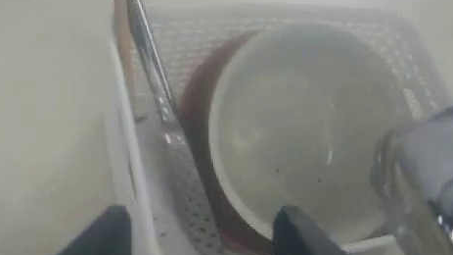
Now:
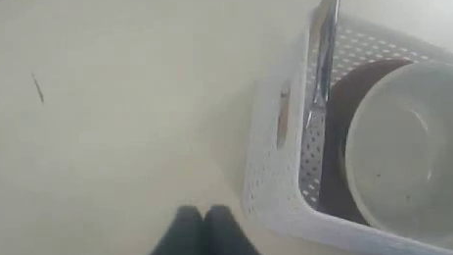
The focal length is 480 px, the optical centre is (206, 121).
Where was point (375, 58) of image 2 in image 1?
[222, 40]
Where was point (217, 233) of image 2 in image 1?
on the gripper
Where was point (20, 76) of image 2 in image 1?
out of view
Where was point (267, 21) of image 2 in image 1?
[98, 38]
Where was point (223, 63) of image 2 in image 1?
[56, 108]
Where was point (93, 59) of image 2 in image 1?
out of view
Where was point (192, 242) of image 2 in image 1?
on the gripper
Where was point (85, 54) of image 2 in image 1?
out of view
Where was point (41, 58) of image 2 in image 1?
out of view
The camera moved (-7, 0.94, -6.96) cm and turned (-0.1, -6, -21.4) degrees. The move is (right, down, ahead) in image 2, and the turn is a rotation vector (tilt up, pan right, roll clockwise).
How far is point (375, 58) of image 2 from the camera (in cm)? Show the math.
Same point in image 1: (222, 40)
Lens distortion: small
Corrected for the turn = (222, 40) rotated by (0.1, 6, 21.4) degrees = (301, 59)
Disparity in x = 301 − 375 = -74 px
Pixels from centre = 301 − 206 = 95 px
Depth = (focal length × move right − pixels from centre × move ahead) ÷ disparity = (480 × (-7) − 95 × (-6.96)) ÷ (-74) = (-3360 − (-661.2)) ÷ (-74) = -2698.8 ÷ (-74) = 36.5 cm
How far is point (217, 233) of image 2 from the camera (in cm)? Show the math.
Same point in image 1: it moves with the camera, so can't triangulate
Depth ≈ 9.9 cm
